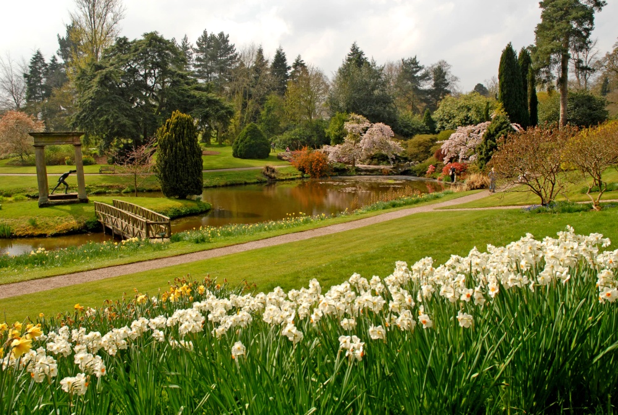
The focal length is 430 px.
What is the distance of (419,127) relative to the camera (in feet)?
155

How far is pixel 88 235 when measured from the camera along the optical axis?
1814 cm

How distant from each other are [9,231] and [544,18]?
3685cm

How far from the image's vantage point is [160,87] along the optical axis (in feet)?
114

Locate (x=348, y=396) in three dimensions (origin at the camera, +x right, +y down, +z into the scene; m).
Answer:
(0.21, 1.02, 2.32)

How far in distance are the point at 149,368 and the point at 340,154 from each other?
38030 mm

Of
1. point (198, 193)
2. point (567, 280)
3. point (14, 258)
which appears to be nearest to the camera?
point (567, 280)

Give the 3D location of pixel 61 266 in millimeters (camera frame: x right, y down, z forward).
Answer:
(-6556, 1555, 11414)

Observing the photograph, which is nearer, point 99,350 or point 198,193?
point 99,350

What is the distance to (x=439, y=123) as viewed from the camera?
4503 centimetres

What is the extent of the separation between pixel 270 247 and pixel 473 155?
72.2 ft

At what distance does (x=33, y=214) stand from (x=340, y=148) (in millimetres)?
26217

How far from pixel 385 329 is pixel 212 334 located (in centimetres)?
114

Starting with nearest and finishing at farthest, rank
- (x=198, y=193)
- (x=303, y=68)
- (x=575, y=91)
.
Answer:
(x=198, y=193) → (x=575, y=91) → (x=303, y=68)

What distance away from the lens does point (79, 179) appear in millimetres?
20812

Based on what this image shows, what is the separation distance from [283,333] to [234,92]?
5520 cm

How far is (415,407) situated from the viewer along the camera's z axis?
7.30 feet

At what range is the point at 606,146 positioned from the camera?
432 inches

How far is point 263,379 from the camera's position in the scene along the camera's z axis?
7.65 ft

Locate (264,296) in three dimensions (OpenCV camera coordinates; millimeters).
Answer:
(-351, 697, 3375)

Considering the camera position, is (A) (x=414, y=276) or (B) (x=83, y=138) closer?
(A) (x=414, y=276)

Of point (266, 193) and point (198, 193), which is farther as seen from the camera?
point (266, 193)

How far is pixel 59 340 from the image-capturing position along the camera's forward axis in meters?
2.88
